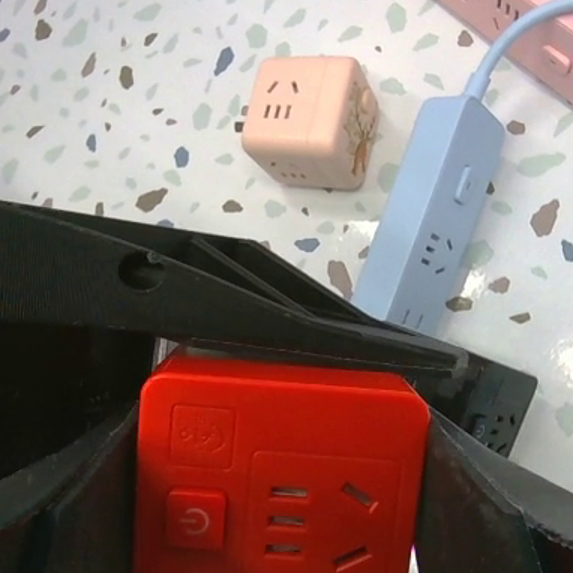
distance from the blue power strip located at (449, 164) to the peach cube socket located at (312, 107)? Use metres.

0.081

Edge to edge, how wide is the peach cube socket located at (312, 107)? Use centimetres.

7.5

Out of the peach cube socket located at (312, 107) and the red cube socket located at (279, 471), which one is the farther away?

peach cube socket

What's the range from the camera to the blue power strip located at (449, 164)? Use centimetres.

27.6

